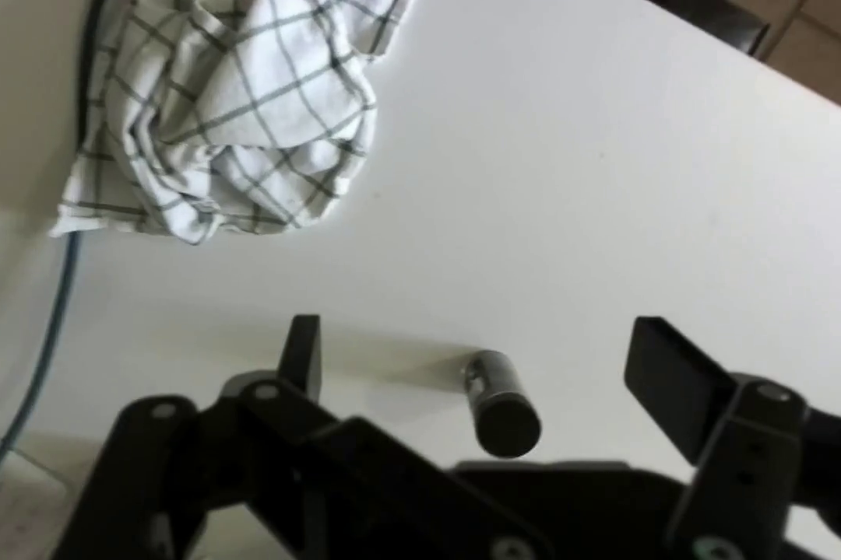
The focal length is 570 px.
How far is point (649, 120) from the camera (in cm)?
41.1
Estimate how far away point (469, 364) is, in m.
0.466
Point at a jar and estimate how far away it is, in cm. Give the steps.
Position in the image: (500, 400)
Endpoints: (470, 410), (527, 397)
Apparent size = √((527 - 470)² + (410 - 397)²) = 58 px
Actual size ≈ 3.9 cm
Depth = focal length · actual size / apparent size = 570 · 3.9 / 58 = 38.3 cm
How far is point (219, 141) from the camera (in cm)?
36.0
